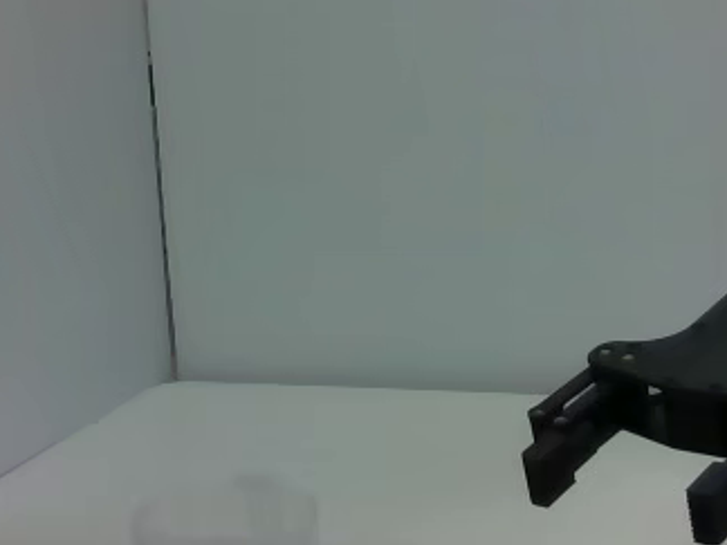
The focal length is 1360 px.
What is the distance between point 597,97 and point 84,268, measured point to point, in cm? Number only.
35.0
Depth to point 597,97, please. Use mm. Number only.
889
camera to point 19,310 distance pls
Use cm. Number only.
82.0
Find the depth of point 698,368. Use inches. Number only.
17.6
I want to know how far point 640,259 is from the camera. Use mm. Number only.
899
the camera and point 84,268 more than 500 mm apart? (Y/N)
Y
